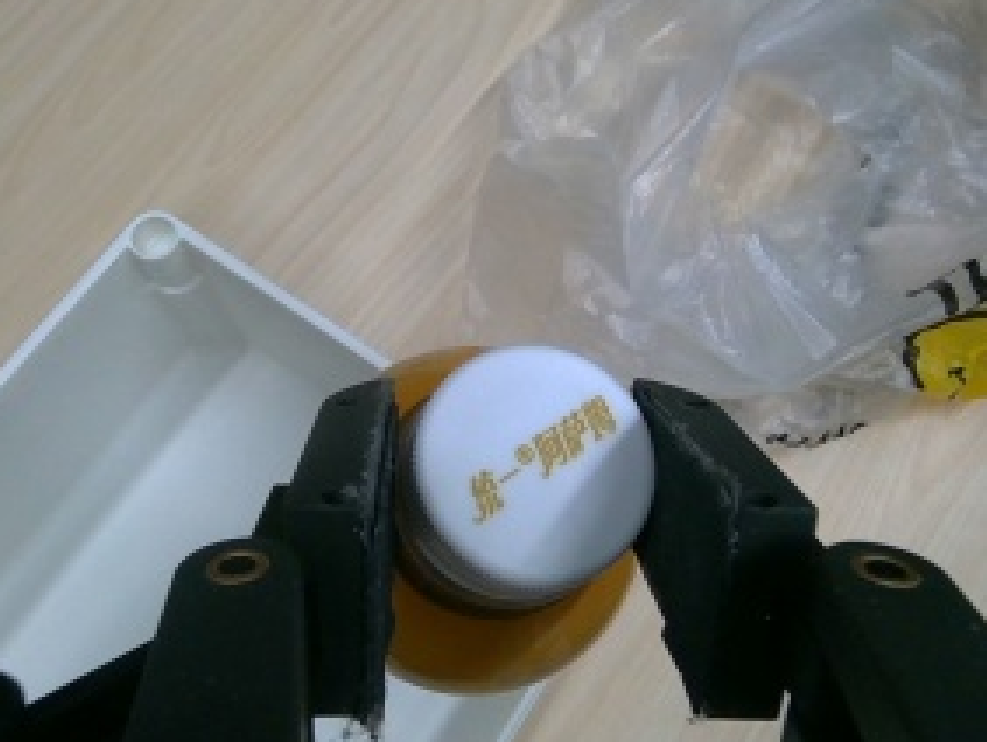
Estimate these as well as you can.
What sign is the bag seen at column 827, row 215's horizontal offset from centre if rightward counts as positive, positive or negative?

Positive

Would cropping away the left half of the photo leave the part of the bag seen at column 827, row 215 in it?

Yes

